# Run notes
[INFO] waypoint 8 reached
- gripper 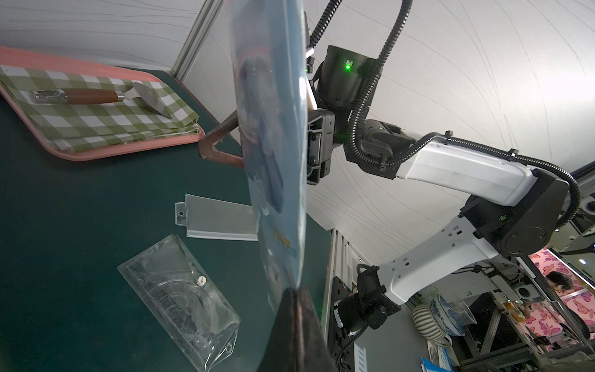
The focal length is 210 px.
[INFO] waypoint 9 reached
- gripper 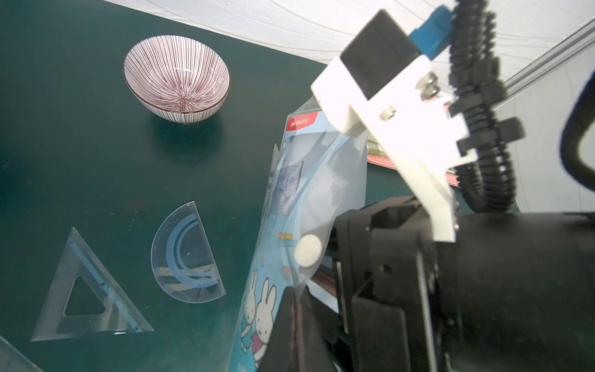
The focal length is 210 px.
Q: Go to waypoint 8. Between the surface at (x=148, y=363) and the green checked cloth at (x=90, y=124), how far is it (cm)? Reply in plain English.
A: 35.4 cm
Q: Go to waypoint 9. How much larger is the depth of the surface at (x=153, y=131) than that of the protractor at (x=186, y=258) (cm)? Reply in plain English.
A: by 3.7 cm
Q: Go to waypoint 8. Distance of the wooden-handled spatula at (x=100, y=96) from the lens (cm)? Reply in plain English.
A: Close to 38.0 cm.
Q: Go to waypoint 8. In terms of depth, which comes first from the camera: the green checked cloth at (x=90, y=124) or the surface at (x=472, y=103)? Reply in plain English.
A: That's the green checked cloth at (x=90, y=124).
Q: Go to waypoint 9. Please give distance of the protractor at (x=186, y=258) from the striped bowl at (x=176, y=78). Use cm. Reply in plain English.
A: Looks like 22.1 cm.
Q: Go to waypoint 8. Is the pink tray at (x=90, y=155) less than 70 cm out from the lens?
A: yes
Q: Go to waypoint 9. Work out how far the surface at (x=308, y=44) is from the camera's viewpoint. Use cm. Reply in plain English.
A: Looks like 41.4 cm.
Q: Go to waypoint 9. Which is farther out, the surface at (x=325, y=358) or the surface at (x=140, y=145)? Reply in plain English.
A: That would be the surface at (x=140, y=145).
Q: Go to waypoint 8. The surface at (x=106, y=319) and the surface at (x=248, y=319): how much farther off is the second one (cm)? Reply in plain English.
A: Something like 12.0 cm.
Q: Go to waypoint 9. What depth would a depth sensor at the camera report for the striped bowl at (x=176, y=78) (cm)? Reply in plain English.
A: 28.5 cm from the camera.
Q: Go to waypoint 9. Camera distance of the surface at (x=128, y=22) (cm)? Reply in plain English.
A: I'd say 31.7 cm.
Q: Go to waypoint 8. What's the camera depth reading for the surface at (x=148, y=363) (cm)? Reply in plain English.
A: Roughly 24.6 cm.
